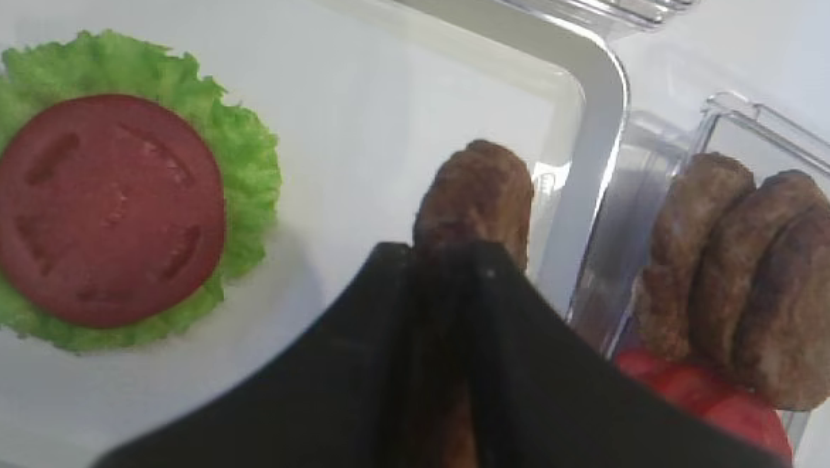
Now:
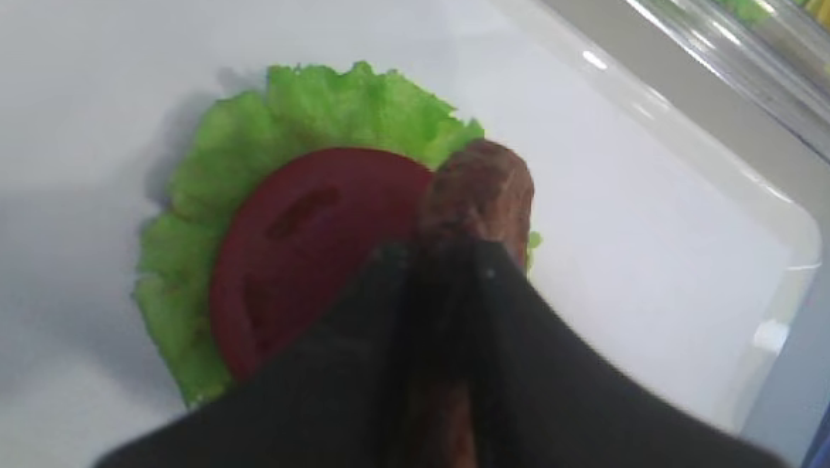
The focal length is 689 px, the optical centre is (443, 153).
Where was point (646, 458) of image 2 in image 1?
on the gripper
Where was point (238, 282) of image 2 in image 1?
[9, 223]
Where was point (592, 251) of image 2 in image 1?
[362, 145]
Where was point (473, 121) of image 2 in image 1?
[187, 54]
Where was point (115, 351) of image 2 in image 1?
out of view
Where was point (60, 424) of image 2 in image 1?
out of view
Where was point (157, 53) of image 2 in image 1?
out of view
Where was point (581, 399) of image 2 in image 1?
on the gripper
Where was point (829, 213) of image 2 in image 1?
[577, 62]
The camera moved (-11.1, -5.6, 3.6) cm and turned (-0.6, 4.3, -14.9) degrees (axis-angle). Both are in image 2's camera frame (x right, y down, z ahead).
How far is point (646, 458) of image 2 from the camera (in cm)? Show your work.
In image 1: it moves with the camera, so can't triangulate
Estimated depth ≈ 5.6 cm
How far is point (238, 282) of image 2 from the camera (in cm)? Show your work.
In image 1: (9, 223)
Lens distortion: small
Without the rotation = (9, 223) rotated by (0.6, -4.3, 14.9) degrees = (-69, 92)
Shift in x = -69 - 238 = -307 px
Pixels from centre = -69 - 443 = -512 px
Depth = (focal length * move right - pixels from centre * move ahead) / shift = (689 * (-11.1) - (-512) * 3.6) / (-307) = (-7647.9 - (-1843.2)) / (-307) = -5804.7 / (-307) = 18.9 cm
